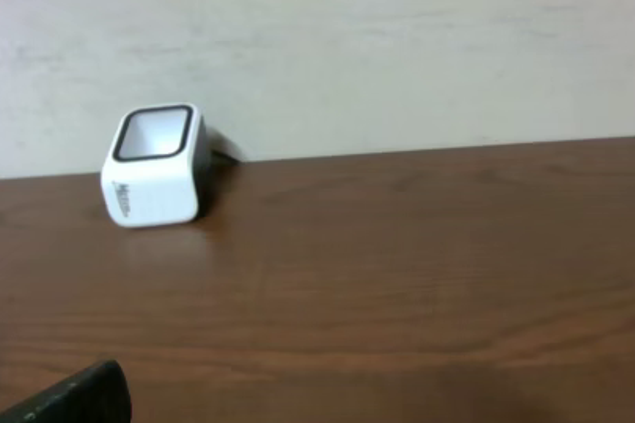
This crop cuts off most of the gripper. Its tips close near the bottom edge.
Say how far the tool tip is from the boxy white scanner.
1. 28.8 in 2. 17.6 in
2. 17.6 in

